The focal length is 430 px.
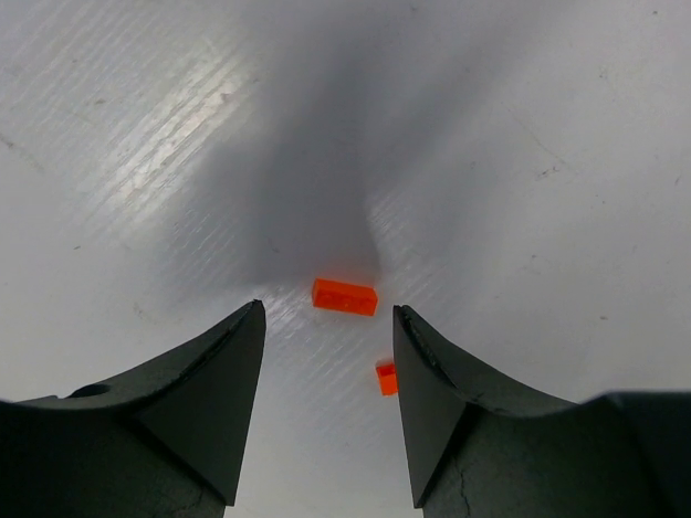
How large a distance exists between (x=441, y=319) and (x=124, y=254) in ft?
0.413

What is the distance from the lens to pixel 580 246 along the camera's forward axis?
17.8 centimetres

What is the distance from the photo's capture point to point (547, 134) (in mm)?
158

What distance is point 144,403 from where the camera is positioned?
0.216ft

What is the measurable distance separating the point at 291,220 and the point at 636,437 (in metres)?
0.134

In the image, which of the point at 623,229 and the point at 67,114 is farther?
the point at 623,229

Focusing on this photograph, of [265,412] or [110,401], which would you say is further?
[265,412]

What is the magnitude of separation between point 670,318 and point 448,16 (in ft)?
0.557

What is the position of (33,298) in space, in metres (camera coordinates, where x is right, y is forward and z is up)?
(-0.114, 0.156, -0.015)

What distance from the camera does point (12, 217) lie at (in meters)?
0.144

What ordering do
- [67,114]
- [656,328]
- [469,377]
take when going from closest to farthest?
[469,377] → [67,114] → [656,328]

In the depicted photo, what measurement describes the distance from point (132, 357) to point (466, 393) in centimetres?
14.2

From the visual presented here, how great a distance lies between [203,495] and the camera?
3.61 inches

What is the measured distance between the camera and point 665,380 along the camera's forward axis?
0.701 ft

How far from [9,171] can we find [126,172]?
0.119 feet

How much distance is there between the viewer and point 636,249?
0.182 m

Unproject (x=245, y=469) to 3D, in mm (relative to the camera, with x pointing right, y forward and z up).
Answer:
(-46, 199, -98)

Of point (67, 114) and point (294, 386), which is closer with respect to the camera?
point (67, 114)

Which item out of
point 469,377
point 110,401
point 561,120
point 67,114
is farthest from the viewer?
point 561,120

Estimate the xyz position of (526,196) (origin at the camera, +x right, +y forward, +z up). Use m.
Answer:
(0.070, 0.166, 0.024)

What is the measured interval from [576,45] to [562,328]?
115mm

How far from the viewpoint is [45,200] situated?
14.4 cm

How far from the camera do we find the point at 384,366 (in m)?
0.187
